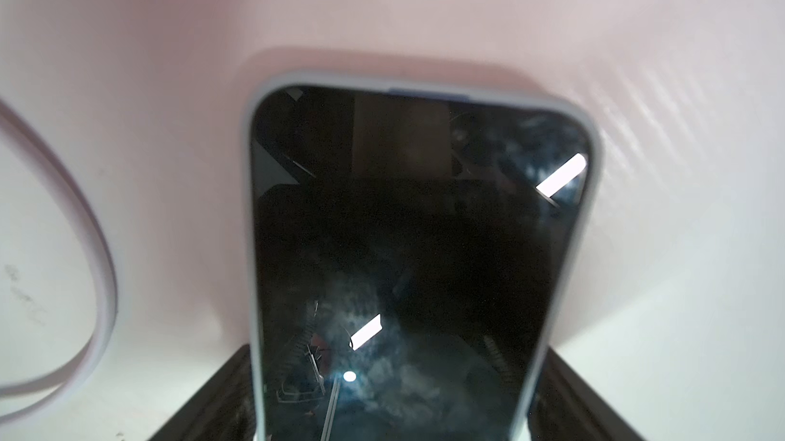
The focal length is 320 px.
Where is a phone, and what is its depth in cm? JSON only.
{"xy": [423, 226], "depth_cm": 6.9}
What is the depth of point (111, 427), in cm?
11.0
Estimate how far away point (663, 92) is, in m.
0.067
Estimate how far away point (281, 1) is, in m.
0.066
